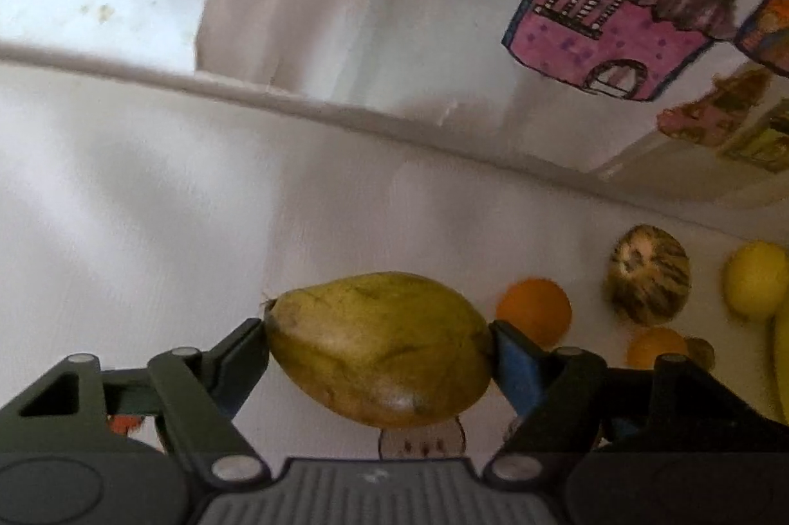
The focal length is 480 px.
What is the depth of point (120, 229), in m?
0.165
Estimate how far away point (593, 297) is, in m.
0.236
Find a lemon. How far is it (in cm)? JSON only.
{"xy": [757, 274], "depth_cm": 25.7}
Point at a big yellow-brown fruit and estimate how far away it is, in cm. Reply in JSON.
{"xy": [389, 350], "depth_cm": 12.5}
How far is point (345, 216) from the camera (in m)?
0.203
